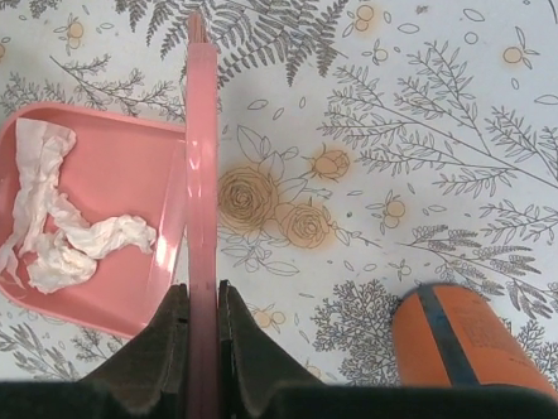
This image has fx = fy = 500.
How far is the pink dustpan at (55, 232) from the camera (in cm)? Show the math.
True size ≈ 13.7 cm
Opposite edges: (41, 312), (77, 107)
Size in the image = √((77 − 41)² + (312 − 107)²) = 208 px
Distance from the camera = focal length × true size ÷ size in the image = 500 × 13.7 ÷ 208 = 32.9 cm
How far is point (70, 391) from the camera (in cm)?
3.4
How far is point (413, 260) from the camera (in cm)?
28.6
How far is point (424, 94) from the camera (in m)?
0.268
